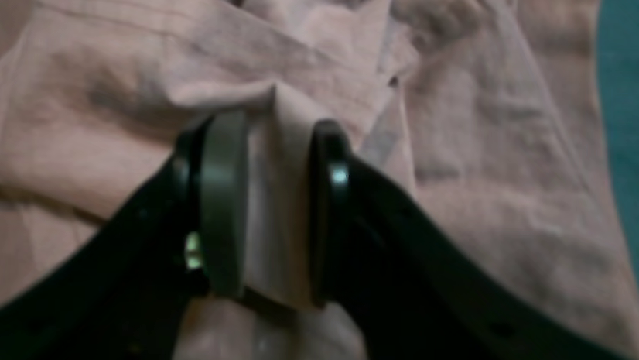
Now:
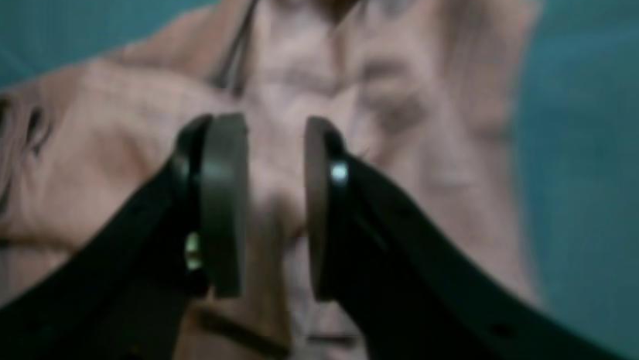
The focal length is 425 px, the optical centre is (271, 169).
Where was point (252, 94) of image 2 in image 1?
[256, 3]
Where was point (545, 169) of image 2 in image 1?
[628, 89]
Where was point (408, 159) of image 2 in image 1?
[456, 79]
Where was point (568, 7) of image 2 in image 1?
out of view
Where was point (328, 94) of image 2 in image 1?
[351, 3]
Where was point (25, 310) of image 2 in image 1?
on the gripper
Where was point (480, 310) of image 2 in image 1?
on the gripper
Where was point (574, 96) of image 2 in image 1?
out of view
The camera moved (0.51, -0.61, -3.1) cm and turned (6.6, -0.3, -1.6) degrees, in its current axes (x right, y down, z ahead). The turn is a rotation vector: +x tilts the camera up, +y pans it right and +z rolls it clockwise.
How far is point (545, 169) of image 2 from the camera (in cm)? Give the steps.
In image 1: (628, 89)
Lens distortion: small
Corrected for the turn = (628, 89) rotated by (-6.6, 0.3, 1.6) degrees = (628, 148)
Shift in x = 628 - 545 = 83 px
Pixels from centre = 628 - 271 = 357 px
Depth = (focal length * move right - pixels from centre * move ahead) / shift = (425 * 0.51 - 357 * (-3.1)) / 83 = (216.75 - (-1106.7)) / 83 = 1323.45 / 83 = 15.9 cm
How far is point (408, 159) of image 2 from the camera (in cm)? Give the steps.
In image 1: (456, 79)
Lens distortion: small
Corrected for the turn = (456, 79) rotated by (-6.6, 0.3, 1.6) degrees = (457, 134)
Shift in x = 457 - 408 = 49 px
Pixels from centre = 457 - 271 = 186 px
Depth = (focal length * move right - pixels from centre * move ahead) / shift = (425 * 0.51 - 186 * (-3.1)) / 49 = (216.75 - (-576.6)) / 49 = 793.35 / 49 = 16.2 cm
